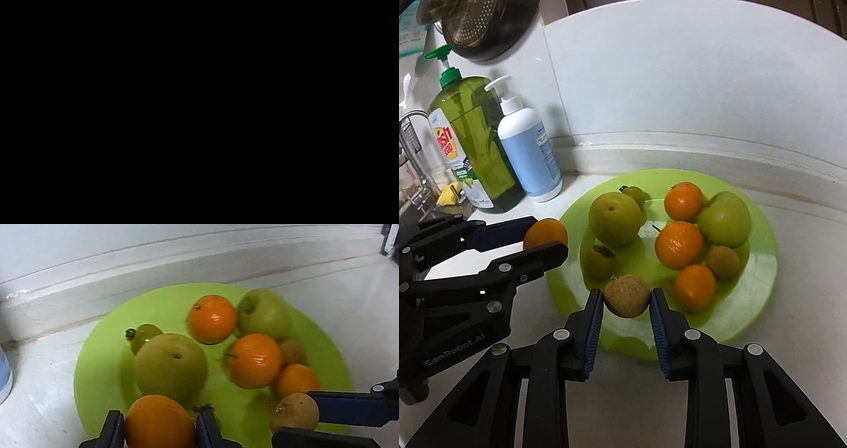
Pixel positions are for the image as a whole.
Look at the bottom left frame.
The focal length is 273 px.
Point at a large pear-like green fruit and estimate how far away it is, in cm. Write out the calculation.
Location: (170, 369)
Edge pixels: (135, 356), (206, 378)
Size in the image = sqrt((206 - 135)**2 + (378 - 356)**2) = 74 px
Real size ~ 4.7 cm
Distance = focal length * real size / size in the image = 273 * 4.7 / 74 = 17.3 cm
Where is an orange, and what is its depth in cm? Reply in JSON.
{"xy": [161, 434], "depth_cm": 10.9}
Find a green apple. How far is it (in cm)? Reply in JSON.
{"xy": [266, 314], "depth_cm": 20.6}
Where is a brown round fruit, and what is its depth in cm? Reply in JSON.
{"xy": [294, 414], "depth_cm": 12.2}
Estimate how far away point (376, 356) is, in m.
0.227
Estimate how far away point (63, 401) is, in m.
0.204
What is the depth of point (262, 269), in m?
0.333
